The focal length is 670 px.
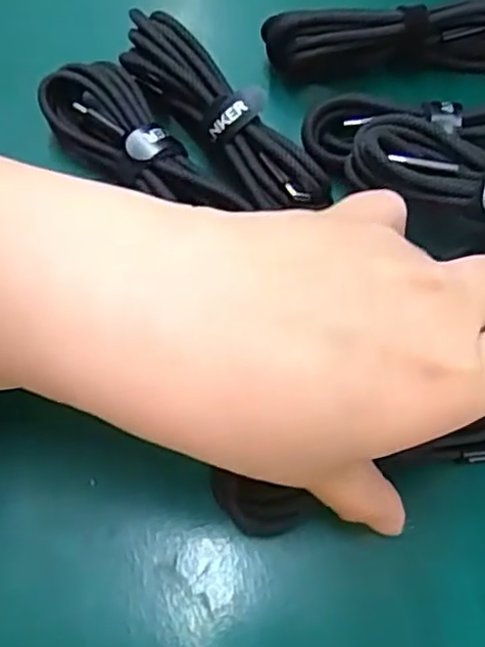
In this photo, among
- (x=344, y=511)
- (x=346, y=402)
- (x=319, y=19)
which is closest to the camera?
(x=346, y=402)

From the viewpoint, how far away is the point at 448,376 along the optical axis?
0.158m

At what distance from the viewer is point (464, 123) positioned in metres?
0.265

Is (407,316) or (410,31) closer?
(407,316)

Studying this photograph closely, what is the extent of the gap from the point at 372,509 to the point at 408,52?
0.652 ft

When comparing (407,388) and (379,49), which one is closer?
(407,388)

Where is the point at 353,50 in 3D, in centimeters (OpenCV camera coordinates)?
(4.7, -11.4, 28.7)

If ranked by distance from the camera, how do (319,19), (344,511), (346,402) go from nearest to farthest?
(346,402)
(344,511)
(319,19)

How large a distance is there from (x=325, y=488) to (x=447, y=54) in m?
0.210

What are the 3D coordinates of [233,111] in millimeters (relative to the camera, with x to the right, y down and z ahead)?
(-3, -78, 255)

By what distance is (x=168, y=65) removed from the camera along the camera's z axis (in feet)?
0.876

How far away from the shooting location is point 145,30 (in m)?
0.269

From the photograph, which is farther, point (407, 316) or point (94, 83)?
point (94, 83)

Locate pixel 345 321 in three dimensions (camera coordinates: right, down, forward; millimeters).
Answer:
(24, 0, 153)

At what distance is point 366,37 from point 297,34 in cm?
2.9

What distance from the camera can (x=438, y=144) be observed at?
24.9 centimetres

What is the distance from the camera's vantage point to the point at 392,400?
154mm

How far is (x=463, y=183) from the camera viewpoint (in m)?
0.237

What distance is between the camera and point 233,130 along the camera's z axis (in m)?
0.259

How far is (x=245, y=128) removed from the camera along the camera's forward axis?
0.257 m

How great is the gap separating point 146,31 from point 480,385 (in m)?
0.189

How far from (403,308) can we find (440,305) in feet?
0.035
